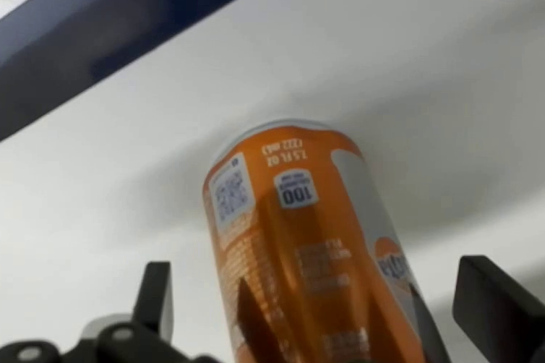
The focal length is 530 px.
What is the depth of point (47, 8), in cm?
18.3
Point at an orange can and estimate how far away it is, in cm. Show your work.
Position in the image: (318, 254)
Opposite edges: (225, 312), (396, 242)
Apparent size = sqrt((396 - 225)^2 + (312 - 242)^2) = 185 px
Real size ≈ 5.4 cm
Distance = focal length * real size / apparent size = 530 * 5.4 / 185 = 15.5 cm
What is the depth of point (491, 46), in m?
0.16
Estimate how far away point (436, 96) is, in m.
0.17
